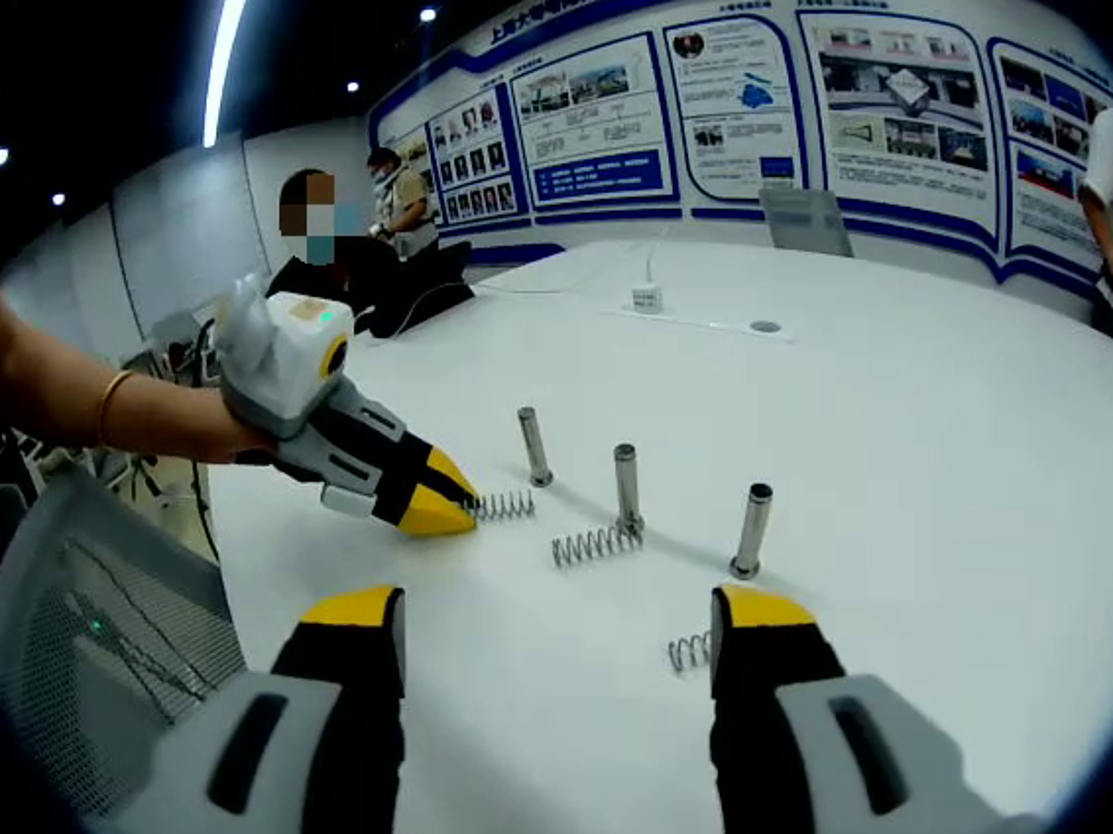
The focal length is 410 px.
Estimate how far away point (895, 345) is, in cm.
37.9
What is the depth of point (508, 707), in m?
0.149
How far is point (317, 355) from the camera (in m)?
0.187
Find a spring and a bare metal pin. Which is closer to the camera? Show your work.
Spring: pixel (598, 541), depth ≈ 22.9 cm
Bare metal pin: pixel (541, 476), depth ≈ 28.6 cm
Compare the depths: 22.9 < 28.6
Closer to the camera: spring
